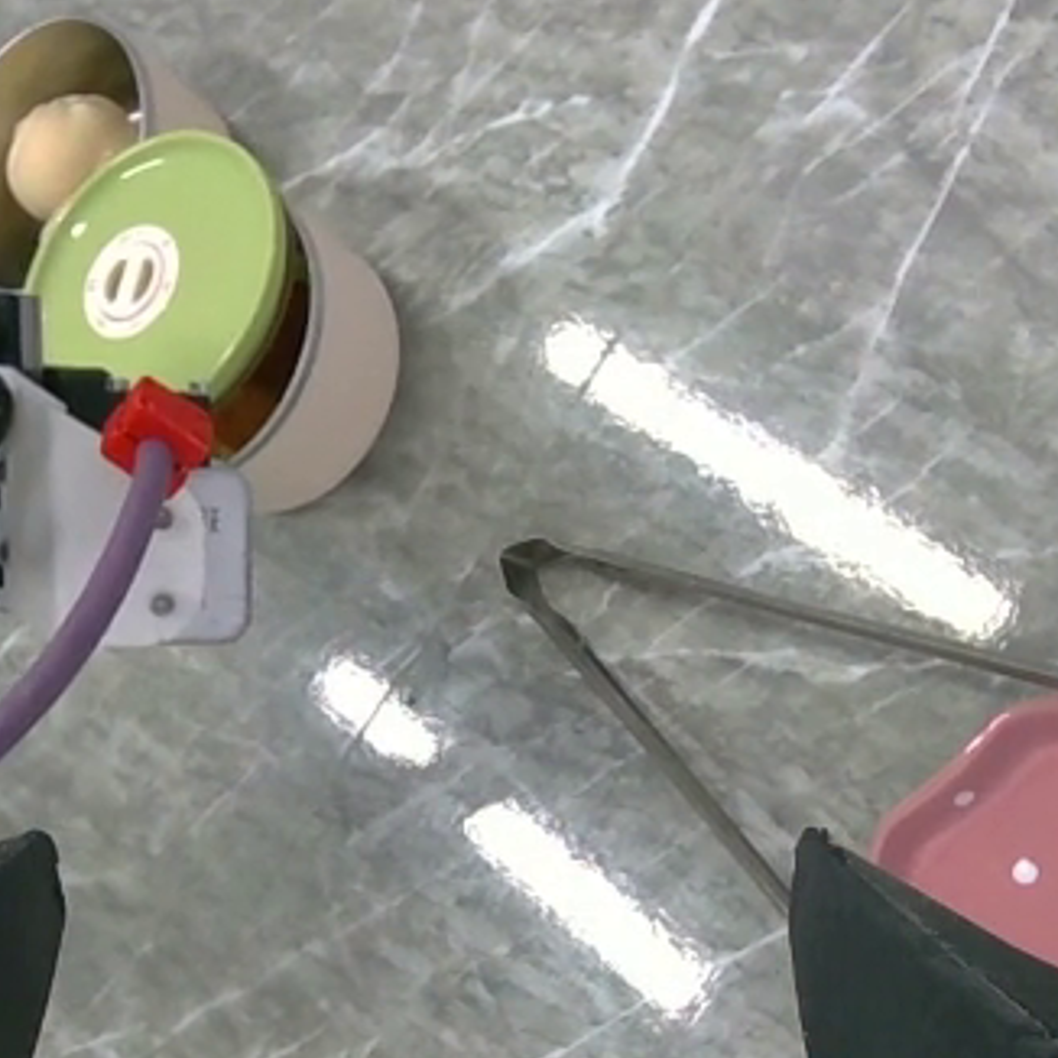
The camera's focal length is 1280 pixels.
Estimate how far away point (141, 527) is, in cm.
27.2
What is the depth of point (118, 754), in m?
0.551
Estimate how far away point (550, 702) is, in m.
0.453
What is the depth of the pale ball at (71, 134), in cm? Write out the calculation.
Real span ≈ 5.6 cm
Opposite edges: (11, 190), (109, 101)
Span in the image = √((109 - 11)² + (190 - 101)²) = 132 px
Depth = focal length × real span / span in the image = 1280 × 5.6 / 132 = 54.3 cm
